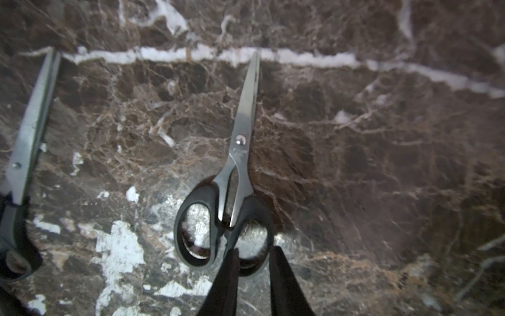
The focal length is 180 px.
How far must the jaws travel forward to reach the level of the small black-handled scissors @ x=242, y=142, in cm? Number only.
2.7
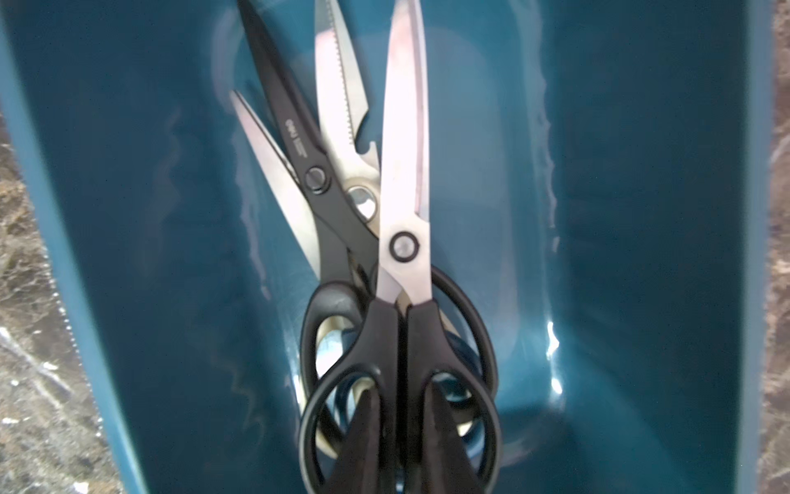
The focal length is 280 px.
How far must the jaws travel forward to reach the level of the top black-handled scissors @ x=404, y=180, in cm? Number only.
2.5
